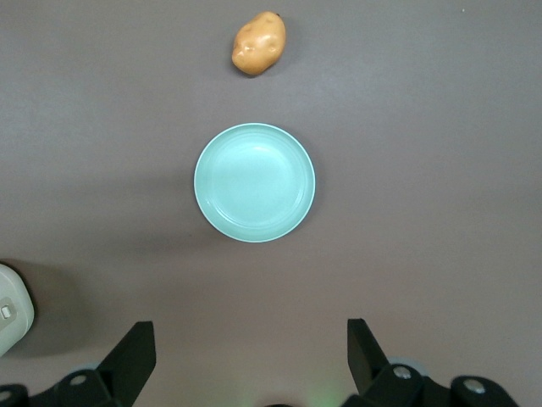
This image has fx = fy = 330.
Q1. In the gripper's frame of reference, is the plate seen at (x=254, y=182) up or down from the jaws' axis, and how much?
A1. Up by 3.8 centimetres

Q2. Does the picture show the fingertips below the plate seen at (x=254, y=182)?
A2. Yes

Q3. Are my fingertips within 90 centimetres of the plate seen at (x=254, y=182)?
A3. Yes

